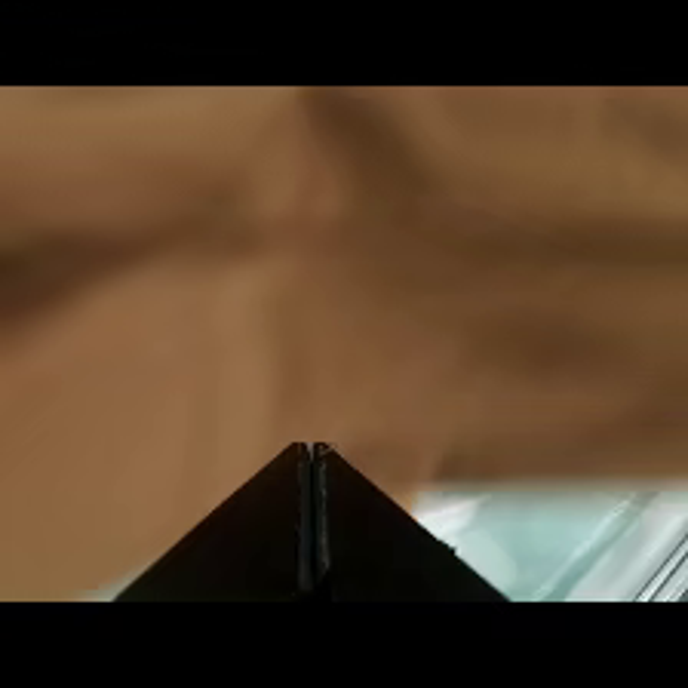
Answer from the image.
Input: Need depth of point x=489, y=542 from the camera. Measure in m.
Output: About 0.352 m
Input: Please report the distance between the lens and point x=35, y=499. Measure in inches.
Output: About 8.4 in
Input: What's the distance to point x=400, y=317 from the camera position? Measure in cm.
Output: About 29.1 cm
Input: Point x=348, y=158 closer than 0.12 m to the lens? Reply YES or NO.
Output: NO
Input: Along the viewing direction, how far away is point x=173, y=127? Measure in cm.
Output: About 22.0 cm
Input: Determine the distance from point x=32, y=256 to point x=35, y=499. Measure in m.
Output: About 0.070 m
